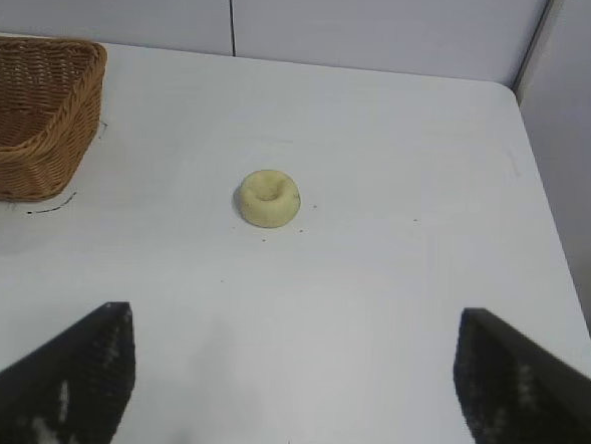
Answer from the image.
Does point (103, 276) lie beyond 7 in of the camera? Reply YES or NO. YES
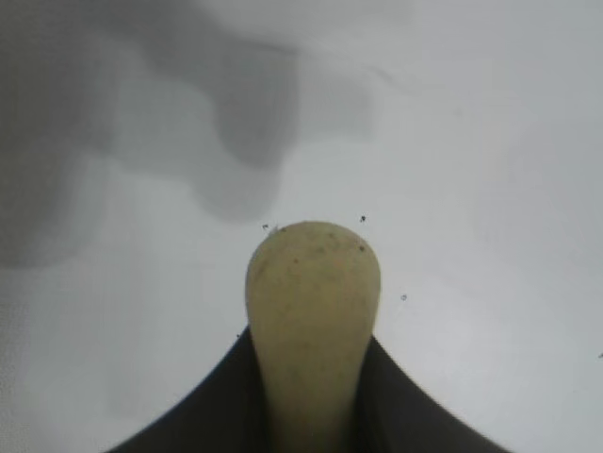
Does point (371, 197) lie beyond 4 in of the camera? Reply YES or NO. YES
